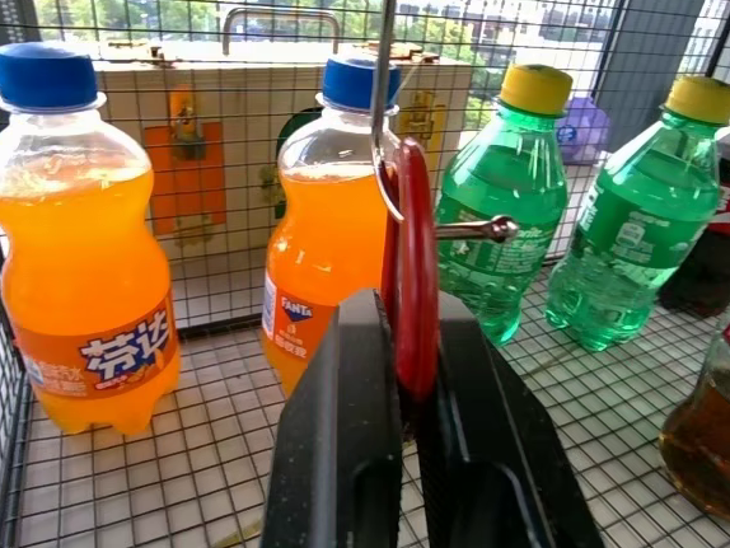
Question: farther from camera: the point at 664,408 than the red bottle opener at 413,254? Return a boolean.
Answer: True

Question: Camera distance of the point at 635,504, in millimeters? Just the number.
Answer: 232

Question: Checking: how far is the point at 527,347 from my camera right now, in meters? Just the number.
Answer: 0.321

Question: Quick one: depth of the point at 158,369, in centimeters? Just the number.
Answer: 21.9

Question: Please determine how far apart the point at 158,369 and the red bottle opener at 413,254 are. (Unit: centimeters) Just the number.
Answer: 18.6

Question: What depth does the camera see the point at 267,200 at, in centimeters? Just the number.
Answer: 34.9

